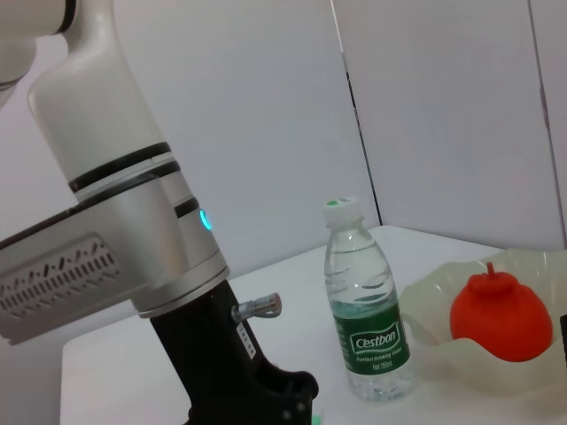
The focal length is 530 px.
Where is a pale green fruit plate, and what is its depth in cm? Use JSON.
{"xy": [434, 297], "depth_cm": 55.5}
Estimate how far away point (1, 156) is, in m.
0.79
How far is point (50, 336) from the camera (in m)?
0.84
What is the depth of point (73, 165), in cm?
28.9
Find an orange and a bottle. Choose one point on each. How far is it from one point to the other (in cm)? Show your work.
Orange: at (500, 310), depth ≈ 47.4 cm
Bottle: at (368, 328), depth ≈ 45.0 cm
Difference in the image plane ≈ 11.9 cm
Depth difference = 47.4 - 45.0 = 2.4 cm
Distance = √(difference in the image plane² + depth difference²) = √(11.9² + 2.4²) = 12.1 cm
